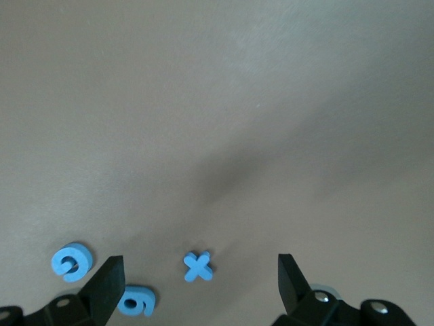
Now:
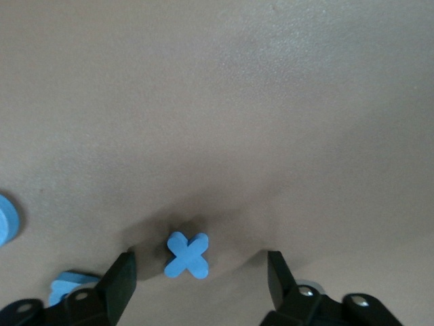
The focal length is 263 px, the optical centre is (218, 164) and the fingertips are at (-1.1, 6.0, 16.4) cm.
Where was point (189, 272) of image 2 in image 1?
[200, 277]
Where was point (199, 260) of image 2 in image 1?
[205, 268]
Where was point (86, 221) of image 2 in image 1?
[132, 253]
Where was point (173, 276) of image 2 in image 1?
[190, 280]
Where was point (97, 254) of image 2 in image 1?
[142, 272]
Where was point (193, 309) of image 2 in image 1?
[207, 300]
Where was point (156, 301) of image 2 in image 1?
[182, 298]
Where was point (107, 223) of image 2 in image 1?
[146, 252]
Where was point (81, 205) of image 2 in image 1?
[128, 244]
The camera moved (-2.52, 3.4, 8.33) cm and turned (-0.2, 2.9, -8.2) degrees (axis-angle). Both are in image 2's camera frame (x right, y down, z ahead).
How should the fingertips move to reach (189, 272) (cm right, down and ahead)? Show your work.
Match in image 1: (200, 277)
Lens distortion: small
Without the rotation = (200, 277) rotated by (0.2, -2.9, 8.2) degrees = (171, 272)
Disparity in x = 171 - 189 = -18 px
Pixels from centre = 171 - 218 = -47 px
Depth = (focal length * move right - pixels from centre * move ahead) / disparity = (263 * (-2.52) - (-47) * 8.33) / (-18) = (-662.76 - (-391.51)) / (-18) = -271.25 / (-18) = 15.1 cm
Right of the camera = (x - centre x) * depth / focal length = (189 - 218) * 15.1 / 263 = -1.7 cm
Down from the camera = (y - centre y) * depth / focal length = (272 - 164) * 15.1 / 263 = 6.2 cm
Offset = (right, down, depth) - fingertips = (-1.7, 6.2, 15.1) - (-1.1, 6.0, 16.4) = (-0.6, 0.2, -1.3) cm
Between the fingers? yes
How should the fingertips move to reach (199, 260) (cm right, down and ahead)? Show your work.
Match in image 1: (205, 268)
Lens distortion: small
Without the rotation = (205, 268) rotated by (0.2, -2.9, 8.2) degrees = (177, 264)
Disparity in x = 177 - 199 = -22 px
Pixels from centre = 177 - 218 = -41 px
Depth = (focal length * move right - pixels from centre * move ahead) / disparity = (263 * (-2.52) - (-41) * 8.33) / (-22) = (-662.76 - (-341.53)) / (-22) = -321.23 / (-22) = 14.6 cm
Right of the camera = (x - centre x) * depth / focal length = (199 - 218) * 14.6 / 263 = -1.1 cm
Down from the camera = (y - centre y) * depth / focal length = (260 - 164) * 14.6 / 263 = 5.3 cm
Offset = (right, down, depth) - fingertips = (-1.1, 5.3, 14.6) - (-1.1, 6.0, 16.4) = (0.0, -0.7, -1.8) cm
Between the fingers? yes
